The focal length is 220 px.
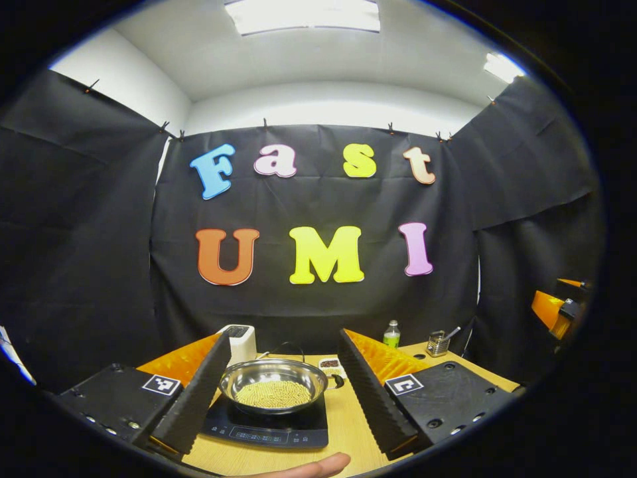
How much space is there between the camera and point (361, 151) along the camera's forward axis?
1107 millimetres

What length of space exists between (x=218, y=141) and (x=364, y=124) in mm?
972

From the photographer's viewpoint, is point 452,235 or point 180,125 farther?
point 180,125

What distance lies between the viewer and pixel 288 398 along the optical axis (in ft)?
1.244

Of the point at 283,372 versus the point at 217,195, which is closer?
the point at 283,372

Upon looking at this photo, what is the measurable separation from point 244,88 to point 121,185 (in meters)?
2.094

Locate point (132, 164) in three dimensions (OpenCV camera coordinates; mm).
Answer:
(-932, -449, 706)

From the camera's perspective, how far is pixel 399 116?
1.399m

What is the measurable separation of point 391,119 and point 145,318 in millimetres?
2157

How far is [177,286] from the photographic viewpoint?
79.3 centimetres

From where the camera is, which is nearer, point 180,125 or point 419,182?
point 419,182

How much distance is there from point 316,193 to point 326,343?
80.8 centimetres

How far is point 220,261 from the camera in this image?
887 mm

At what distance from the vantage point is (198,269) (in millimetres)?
846

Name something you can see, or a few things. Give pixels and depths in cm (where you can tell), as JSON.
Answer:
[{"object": "short dark handle", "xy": [338, 380]}, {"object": "white appliance", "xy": [241, 342], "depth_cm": 55.4}, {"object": "shiny steel pot", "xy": [273, 385], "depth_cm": 43.5}, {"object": "black induction cooktop", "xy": [265, 430]}]

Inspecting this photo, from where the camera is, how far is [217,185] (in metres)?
0.981

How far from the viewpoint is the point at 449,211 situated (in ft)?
3.346

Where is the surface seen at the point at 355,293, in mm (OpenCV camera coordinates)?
(173, 276, 915)
